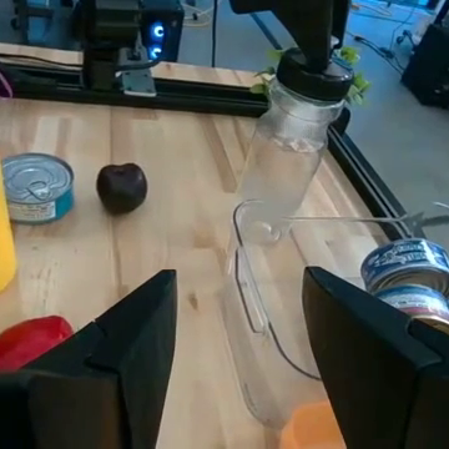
Prompt: Tell me the along-axis distance from the gripper's tips to the small tin can at (39, 175).
a) 32.8 cm
b) 22.9 cm
Response: a

Prompt: Tell me the along-axis distance from the gripper's tips to the black lid at (324, 86).
a) 125.4 cm
b) 12.3 cm
c) 57.8 cm
d) 26.7 cm
Response: d

Prompt: Which way is the black lid at (324, 86) from the gripper, left or right?
a) left
b) right
Response: b

Prompt: Teleop check: in the wrist view, should I jog up or down to line up with the black lid at (324, 86), and how far?
a) up: 4.2 cm
b) down: 4.2 cm
Response: a

Prompt: is the gripper right of the small tin can at (39, 175)
a) No
b) Yes
Response: b

